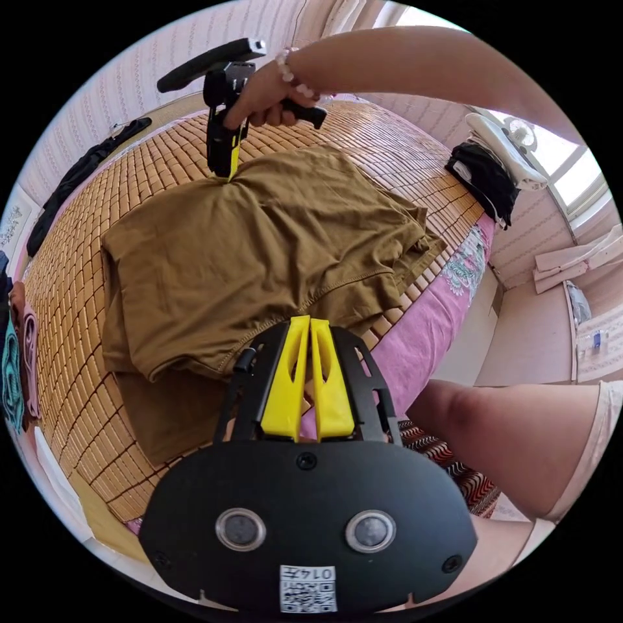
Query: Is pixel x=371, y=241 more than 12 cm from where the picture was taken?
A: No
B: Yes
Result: B
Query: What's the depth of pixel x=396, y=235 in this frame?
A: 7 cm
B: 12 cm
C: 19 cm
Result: C
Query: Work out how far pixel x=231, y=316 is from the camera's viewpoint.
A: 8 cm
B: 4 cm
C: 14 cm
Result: C
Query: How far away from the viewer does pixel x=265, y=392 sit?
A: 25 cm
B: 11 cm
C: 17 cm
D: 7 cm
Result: D
